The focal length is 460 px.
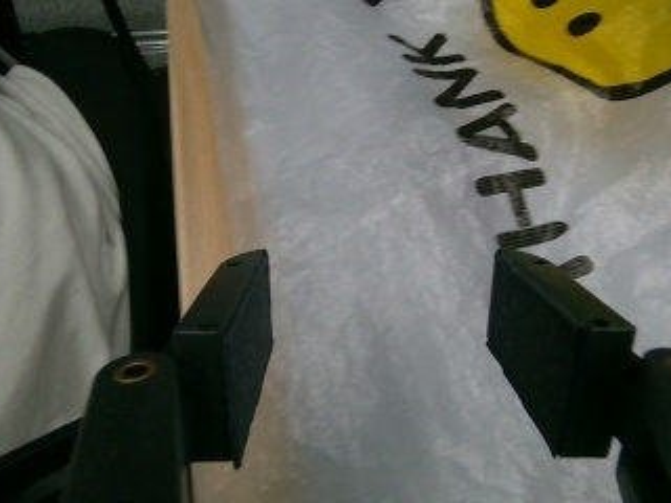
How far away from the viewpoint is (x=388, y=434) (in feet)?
0.407

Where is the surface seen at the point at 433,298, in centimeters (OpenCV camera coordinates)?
(3.0, 1.5, 14.1)

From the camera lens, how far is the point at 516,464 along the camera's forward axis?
0.394 feet

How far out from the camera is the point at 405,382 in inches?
5.10

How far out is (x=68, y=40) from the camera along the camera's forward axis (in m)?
0.318

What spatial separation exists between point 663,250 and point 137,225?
23.7 cm

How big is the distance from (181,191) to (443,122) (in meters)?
0.106

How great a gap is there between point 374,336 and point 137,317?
13.6 centimetres

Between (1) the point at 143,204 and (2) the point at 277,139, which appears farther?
(1) the point at 143,204

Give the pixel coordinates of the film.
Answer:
(403, 189)

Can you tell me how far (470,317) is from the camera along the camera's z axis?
138mm

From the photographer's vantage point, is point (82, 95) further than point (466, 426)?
Yes

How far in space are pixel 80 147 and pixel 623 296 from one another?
27.2 centimetres

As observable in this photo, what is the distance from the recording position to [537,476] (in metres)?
0.119

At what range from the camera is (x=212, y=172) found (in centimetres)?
17.7

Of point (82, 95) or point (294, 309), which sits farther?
point (82, 95)

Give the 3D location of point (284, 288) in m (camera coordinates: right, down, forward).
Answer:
(-0.016, 0.011, 0.141)

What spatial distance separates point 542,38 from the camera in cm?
20.3
